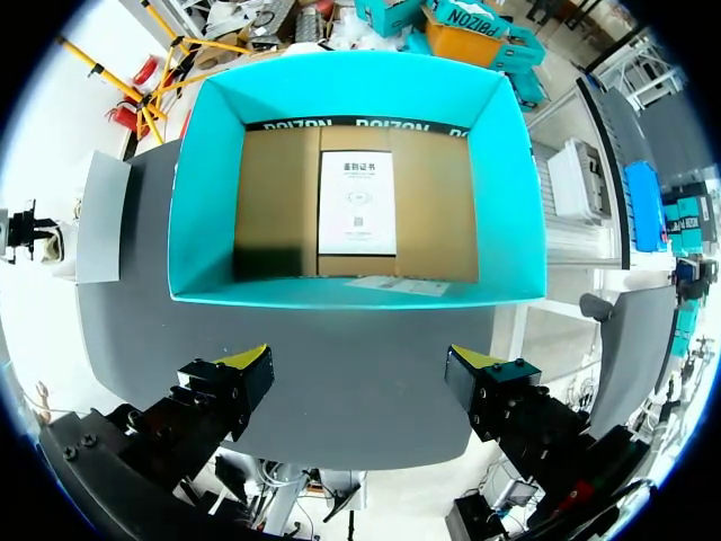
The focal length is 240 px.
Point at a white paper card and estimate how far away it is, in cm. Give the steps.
Location: (355, 202)
Edges: (320, 204), (394, 204)
Size in the image = 394 - 320 = 74 px
Actual size ≈ 11.2 cm
Distance = focal length · actual size / size in the image = 240 · 11.2 / 74 = 36.3 cm
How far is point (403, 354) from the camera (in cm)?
35.1
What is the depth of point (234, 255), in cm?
33.8
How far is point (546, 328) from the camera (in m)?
1.08
